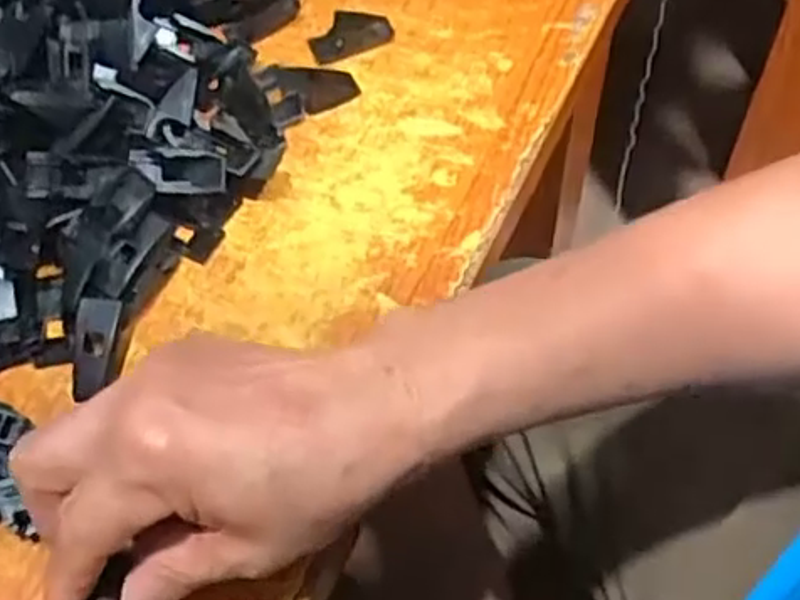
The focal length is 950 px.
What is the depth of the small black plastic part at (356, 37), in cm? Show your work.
Edges: (309, 48), (389, 20)
Real span ≈ 4.2 cm
Span in pixels = √((389 − 309)² + (48 − 20)²) = 85 px
Distance = focal length × real span / span in pixels = 950 × 4.2 / 85 = 46.9 cm
